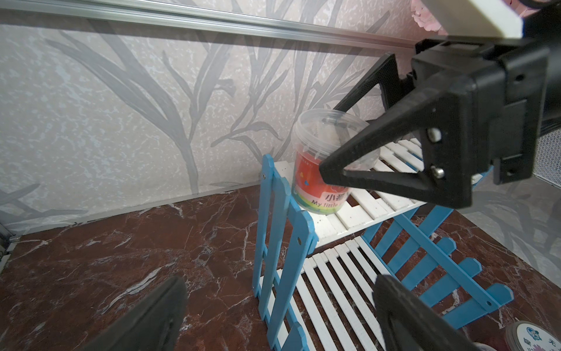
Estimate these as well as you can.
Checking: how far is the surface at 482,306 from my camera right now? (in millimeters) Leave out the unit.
287
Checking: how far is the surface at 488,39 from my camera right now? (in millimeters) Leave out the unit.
102
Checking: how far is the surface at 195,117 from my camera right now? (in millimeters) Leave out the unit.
465
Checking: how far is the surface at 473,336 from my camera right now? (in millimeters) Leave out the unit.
372
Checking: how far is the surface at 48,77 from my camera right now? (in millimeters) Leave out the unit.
324
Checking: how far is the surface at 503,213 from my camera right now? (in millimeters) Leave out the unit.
596
